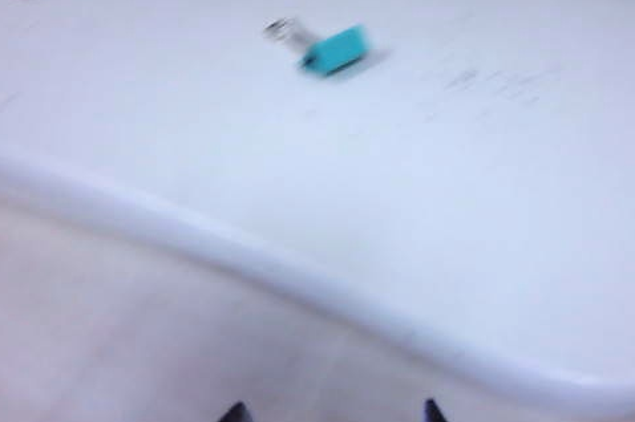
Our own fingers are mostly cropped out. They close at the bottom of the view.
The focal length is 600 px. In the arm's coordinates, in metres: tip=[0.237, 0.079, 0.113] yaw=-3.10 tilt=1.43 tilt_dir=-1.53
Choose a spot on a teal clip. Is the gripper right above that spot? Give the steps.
Teal clip: pixel (334, 51)
Where the gripper would land: below the picture
Offset right in the picture ≈ -0.020 m
Offset up in the picture ≈ 0.167 m
Picture right, in the arm's axes = (cos(yaw), sin(yaw)) = (cos(-3.10), sin(-3.10)) = (-0.999, -0.042)
Picture up, in the arm's axes = (-sin(yaw), cos(yaw)) = (0.042, -0.999)
Move = offset right · picture right + offset up · picture up = -0.020 · (-0.999, -0.042) + 0.167 · (0.042, -0.999) = (0.027, -0.166) m
Target = tip + move = (0.237, 0.079) + (0.027, -0.166) = (0.264, -0.087) m
Distance to move = √(0.027² + (-0.166)²) = 0.168 m
Lined up (within 0.02 m)? 0.168 ≥ 0.02, so no
